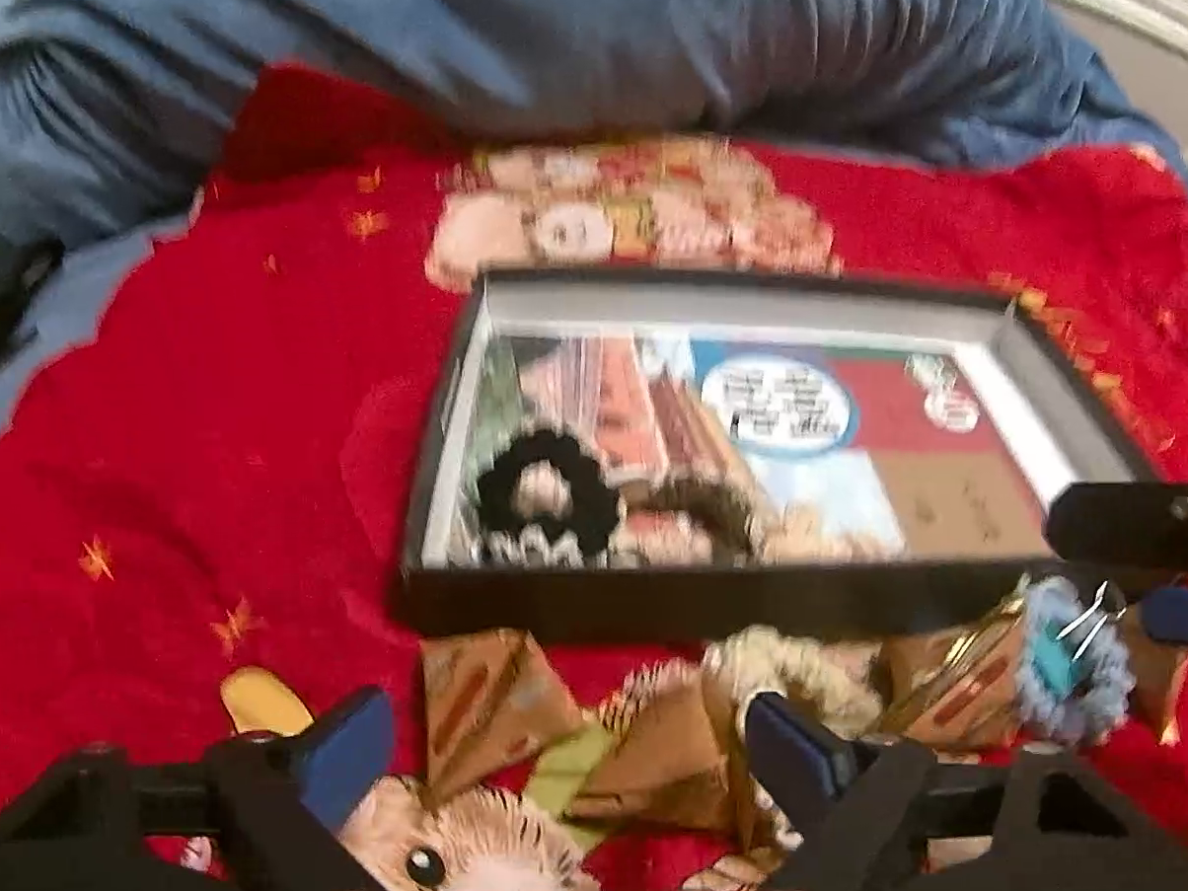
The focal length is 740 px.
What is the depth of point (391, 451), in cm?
31.3
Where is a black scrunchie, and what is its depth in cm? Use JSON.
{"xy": [591, 520], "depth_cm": 25.2}
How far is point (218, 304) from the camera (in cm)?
41.0
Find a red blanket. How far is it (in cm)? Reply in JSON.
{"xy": [185, 506], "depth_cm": 27.6}
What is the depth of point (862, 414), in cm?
33.8
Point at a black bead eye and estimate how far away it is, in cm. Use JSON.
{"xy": [426, 867], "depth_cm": 19.3}
